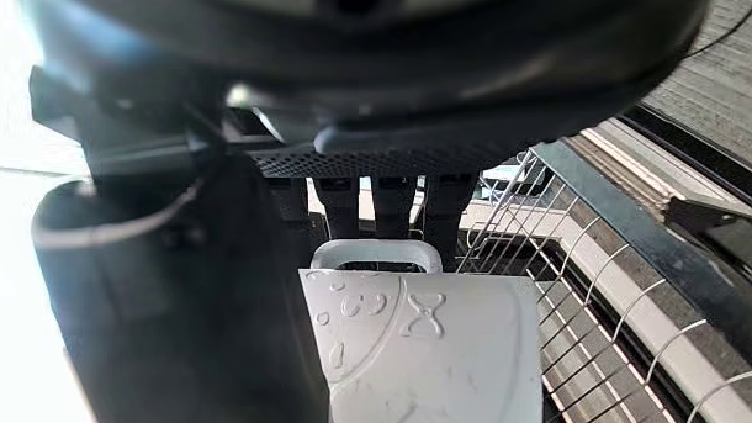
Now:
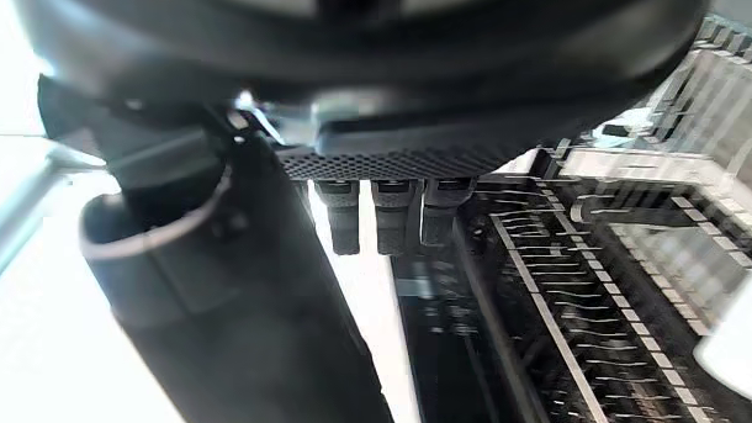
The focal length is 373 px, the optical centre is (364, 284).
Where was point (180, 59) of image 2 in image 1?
on the gripper
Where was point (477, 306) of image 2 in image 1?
hidden
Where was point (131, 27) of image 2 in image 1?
on the gripper
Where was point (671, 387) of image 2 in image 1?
out of view
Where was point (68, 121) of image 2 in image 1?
on the gripper
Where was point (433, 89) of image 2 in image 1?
on the gripper
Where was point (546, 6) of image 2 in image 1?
on the gripper
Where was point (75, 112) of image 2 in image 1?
on the gripper
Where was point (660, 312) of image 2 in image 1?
hidden
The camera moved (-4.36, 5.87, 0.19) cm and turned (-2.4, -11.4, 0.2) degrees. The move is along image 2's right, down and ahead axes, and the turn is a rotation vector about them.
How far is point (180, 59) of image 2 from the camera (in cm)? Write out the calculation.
In image 1: it moves with the camera, so can't triangulate
Depth: about 4.2 cm
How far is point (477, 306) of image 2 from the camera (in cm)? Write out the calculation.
In image 1: hidden, so can't triangulate
Depth: about 42.4 cm
